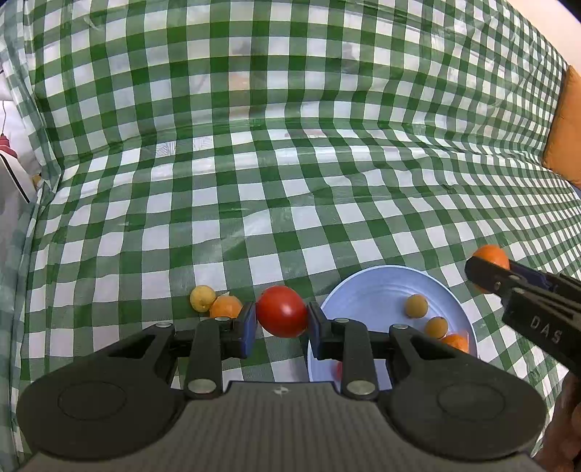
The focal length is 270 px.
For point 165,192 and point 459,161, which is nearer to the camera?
point 165,192

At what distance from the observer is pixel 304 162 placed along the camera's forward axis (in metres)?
0.384

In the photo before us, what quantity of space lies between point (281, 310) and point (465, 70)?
0.607 metres

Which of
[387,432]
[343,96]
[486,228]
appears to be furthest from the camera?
[343,96]

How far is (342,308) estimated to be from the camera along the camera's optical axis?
0.262 m

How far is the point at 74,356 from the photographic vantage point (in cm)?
19.7

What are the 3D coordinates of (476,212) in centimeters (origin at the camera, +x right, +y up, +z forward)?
(33.4, 5.2, 37.8)

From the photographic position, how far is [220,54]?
1.045 ft

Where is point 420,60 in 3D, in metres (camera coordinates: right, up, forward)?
(0.254, 0.338, 0.369)

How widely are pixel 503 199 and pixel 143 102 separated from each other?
2.284 feet

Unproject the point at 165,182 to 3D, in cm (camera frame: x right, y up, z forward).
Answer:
(-16.2, 8.2, 34.0)

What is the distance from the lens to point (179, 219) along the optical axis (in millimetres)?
309

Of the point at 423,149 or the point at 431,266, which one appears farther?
the point at 423,149

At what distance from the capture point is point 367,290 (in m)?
0.275

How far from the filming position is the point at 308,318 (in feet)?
0.441

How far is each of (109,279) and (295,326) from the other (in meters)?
0.229

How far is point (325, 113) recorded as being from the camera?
0.434 metres

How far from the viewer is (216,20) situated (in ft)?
0.894

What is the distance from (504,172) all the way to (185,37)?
715mm

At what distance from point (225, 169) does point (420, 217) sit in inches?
11.19

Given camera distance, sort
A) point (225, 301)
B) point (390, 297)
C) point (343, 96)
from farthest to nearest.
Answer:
point (343, 96)
point (390, 297)
point (225, 301)

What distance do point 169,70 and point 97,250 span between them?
0.272 meters

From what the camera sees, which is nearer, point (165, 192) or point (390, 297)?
point (390, 297)
